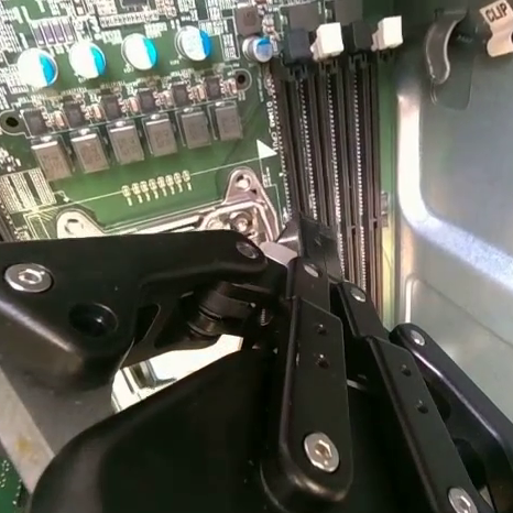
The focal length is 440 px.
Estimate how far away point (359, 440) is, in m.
0.078
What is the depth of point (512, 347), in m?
0.147
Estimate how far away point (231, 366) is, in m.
0.082
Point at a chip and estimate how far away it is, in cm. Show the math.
Location: (194, 121)
Opposite edges: (191, 111), (199, 147)
Span in pixels = sqrt((199 - 191)**2 + (147 - 111)**2) = 37 px
Real span ~ 1.0 cm
Distance = focal length * real span / span in pixels = 440 * 1.0 / 37 = 11.9 cm
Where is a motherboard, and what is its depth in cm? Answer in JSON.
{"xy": [101, 116], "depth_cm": 12.4}
